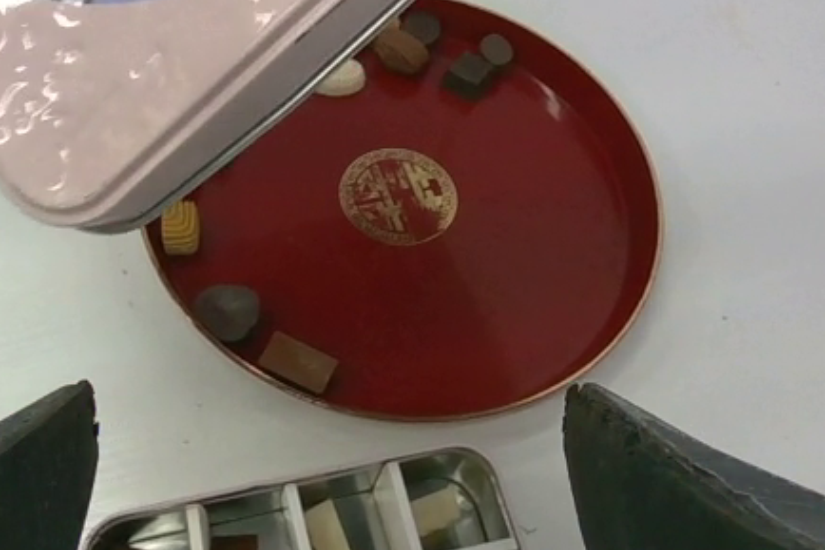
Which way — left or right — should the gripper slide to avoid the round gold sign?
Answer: left
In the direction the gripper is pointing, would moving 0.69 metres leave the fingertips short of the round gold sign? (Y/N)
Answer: N
